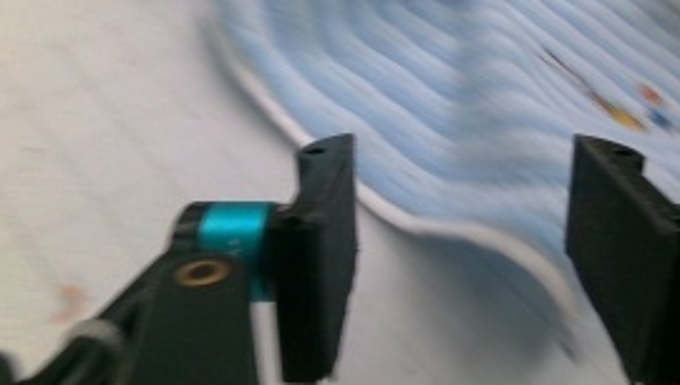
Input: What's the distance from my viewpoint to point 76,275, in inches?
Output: 6.1 inches
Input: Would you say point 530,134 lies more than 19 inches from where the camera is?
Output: no
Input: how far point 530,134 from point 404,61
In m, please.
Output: 0.062 meters
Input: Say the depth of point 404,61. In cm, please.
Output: 22.7 centimeters
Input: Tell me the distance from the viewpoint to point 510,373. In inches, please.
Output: 5.9 inches
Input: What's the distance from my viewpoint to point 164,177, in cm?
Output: 17.7 centimeters
